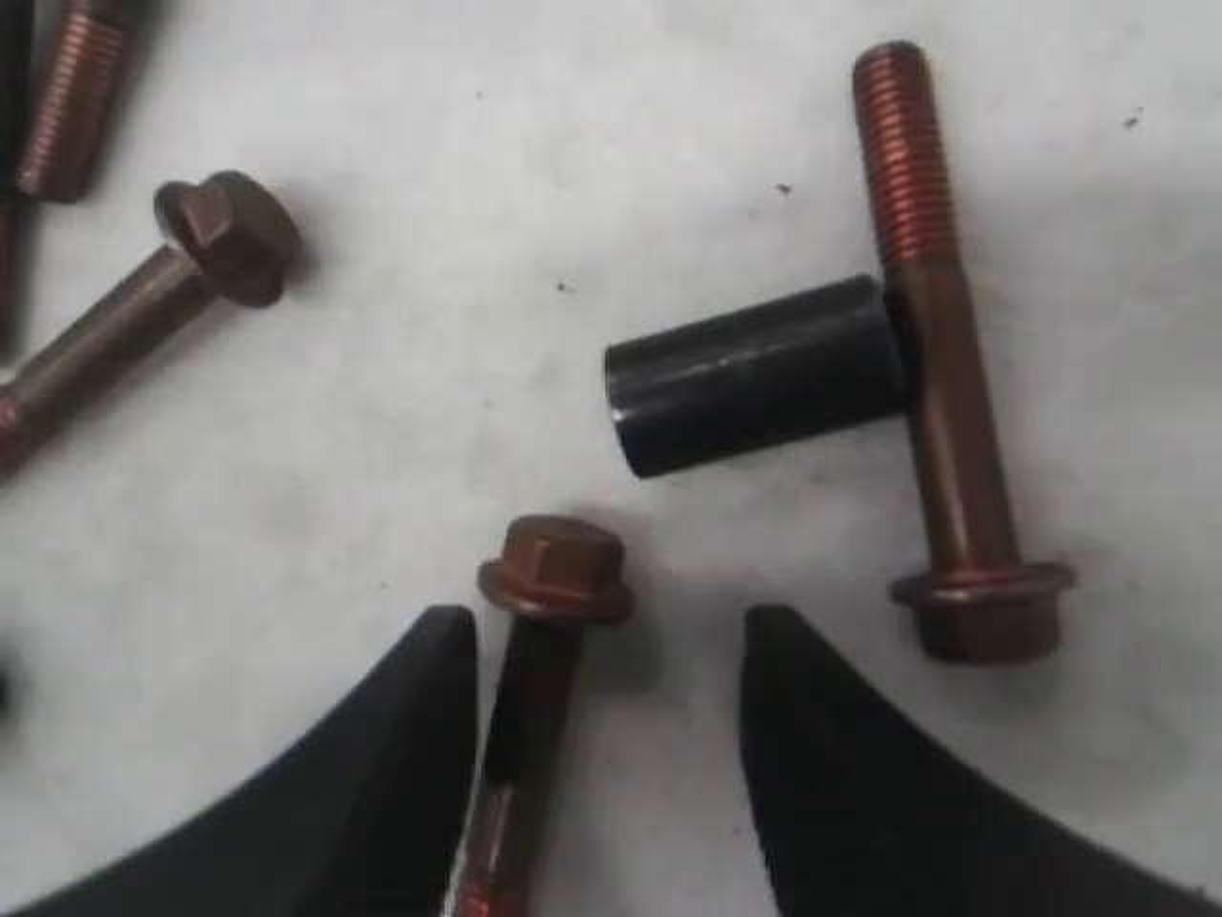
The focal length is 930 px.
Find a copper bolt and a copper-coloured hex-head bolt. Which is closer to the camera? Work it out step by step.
Copper bolt: pixel (90, 29), depth ≈ 13.6 cm
Copper-coloured hex-head bolt: pixel (558, 572), depth ≈ 11.5 cm
Depths: 11.5 < 13.6
Closer: copper-coloured hex-head bolt
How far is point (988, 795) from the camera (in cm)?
7.7
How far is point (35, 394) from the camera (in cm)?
13.7
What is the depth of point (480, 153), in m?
0.132
